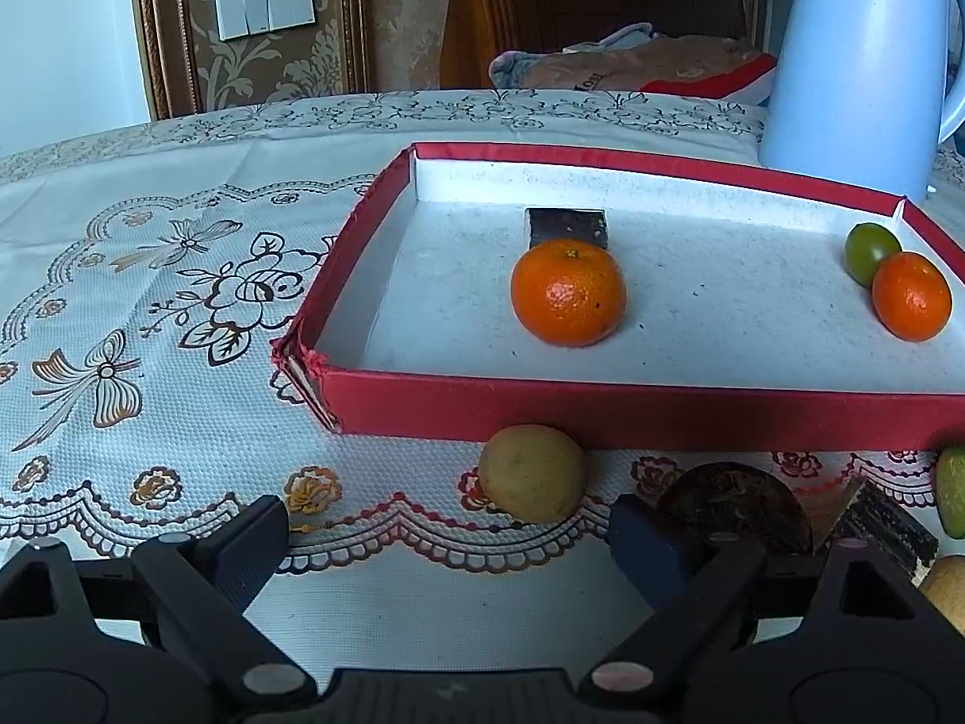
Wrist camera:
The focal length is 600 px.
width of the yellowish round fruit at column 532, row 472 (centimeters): 3.0
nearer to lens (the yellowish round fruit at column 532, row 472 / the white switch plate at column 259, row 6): yellowish round fruit
